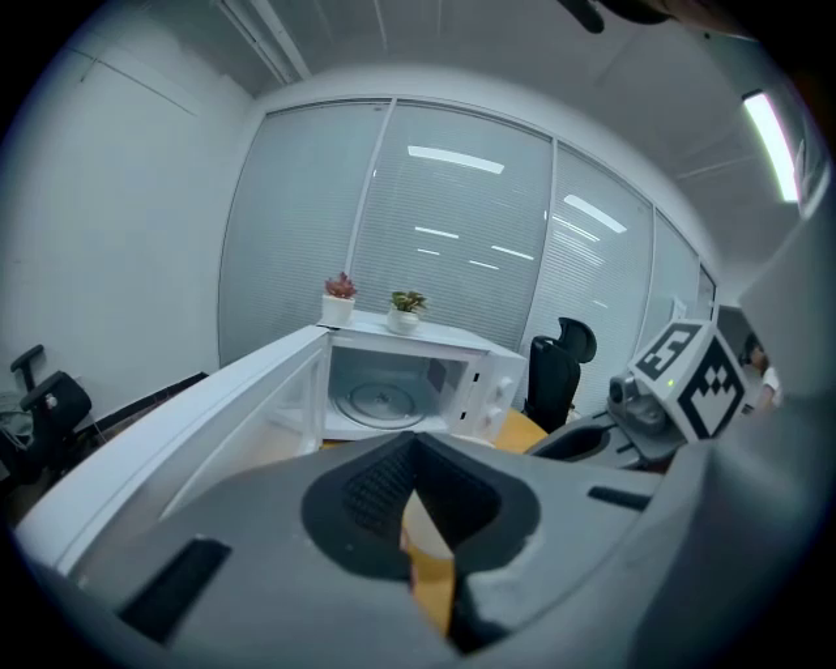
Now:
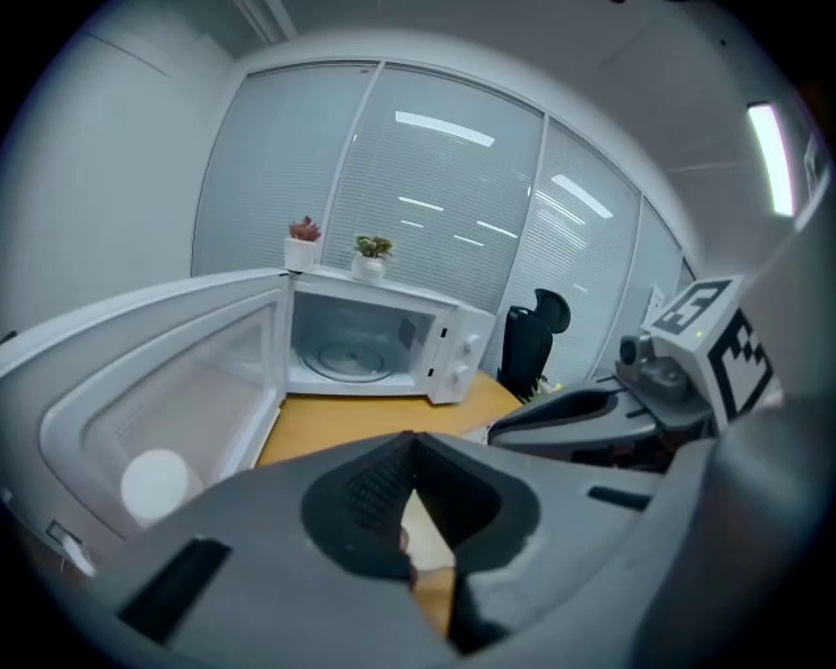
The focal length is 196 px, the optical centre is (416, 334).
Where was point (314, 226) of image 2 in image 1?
[350, 282]
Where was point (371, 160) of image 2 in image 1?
[388, 194]
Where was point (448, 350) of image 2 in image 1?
[481, 394]
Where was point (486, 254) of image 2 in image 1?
[505, 279]
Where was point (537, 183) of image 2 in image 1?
[552, 207]
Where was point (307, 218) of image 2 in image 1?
[342, 273]
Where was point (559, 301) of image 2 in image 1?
[584, 329]
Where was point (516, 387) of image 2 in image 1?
[545, 419]
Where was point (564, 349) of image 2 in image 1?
[590, 370]
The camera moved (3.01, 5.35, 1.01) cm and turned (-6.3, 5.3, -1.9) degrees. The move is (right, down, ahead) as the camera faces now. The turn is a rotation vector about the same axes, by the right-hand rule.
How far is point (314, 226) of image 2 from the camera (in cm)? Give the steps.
In image 1: (350, 282)
Lens distortion: too large to triangulate
Estimated depth ≈ 28.3 cm
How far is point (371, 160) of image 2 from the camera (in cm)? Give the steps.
In image 1: (388, 194)
Lens distortion: too large to triangulate
Estimated depth ≈ 86.4 cm
